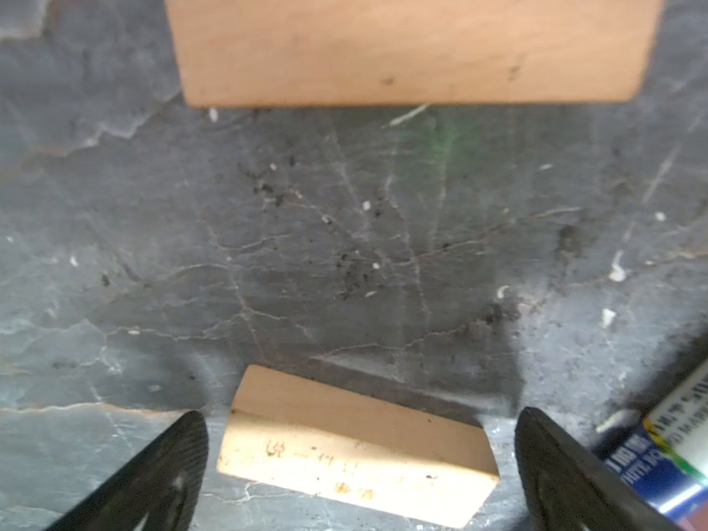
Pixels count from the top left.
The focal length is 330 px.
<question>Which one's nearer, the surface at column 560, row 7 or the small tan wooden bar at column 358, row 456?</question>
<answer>the surface at column 560, row 7</answer>
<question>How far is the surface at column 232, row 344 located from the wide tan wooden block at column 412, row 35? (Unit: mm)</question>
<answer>82 mm</answer>
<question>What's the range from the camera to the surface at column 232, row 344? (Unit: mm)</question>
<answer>94 mm</answer>
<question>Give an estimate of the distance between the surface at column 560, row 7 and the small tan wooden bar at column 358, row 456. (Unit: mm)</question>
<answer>100 mm</answer>
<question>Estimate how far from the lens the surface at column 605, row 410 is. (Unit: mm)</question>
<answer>101 mm</answer>
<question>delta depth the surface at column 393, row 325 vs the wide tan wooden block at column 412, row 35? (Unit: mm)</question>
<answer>41 mm</answer>
